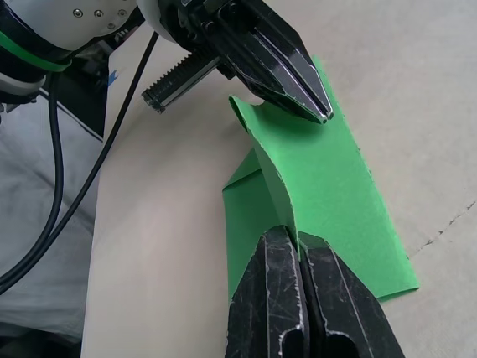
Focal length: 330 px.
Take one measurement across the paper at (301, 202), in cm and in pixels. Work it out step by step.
Physical size ≈ 7.3 cm
Edge pixels: (227, 234), (370, 173)
Size in pixels = √((370 - 227)² + (234 - 173)²) = 155 px
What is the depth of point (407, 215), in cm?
12.0
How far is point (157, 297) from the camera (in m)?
0.18
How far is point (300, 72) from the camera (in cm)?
14.5
